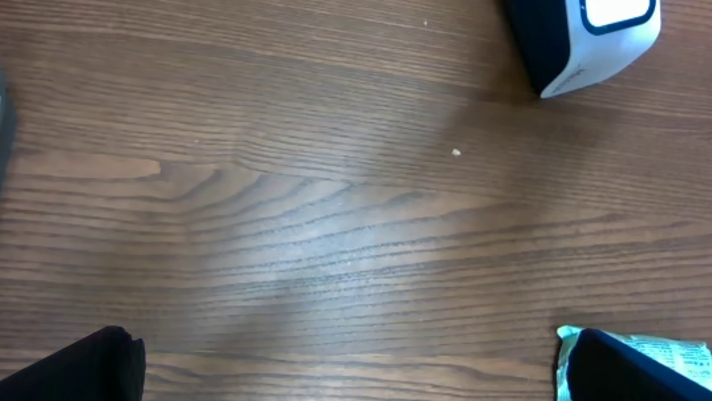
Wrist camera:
Estimate the distance from the camera to the spot at pixel (700, 16). Measure in mm.

441

The spot at pixel (530, 247) or the spot at pixel (683, 157): which one is nearer the camera?

spot at pixel (530, 247)

I want to know how far the spot at pixel (138, 392) is from the camera. Measure in mm.

97

Is the spot at pixel (622, 396) more in the foreground than the spot at pixel (381, 244)?

yep

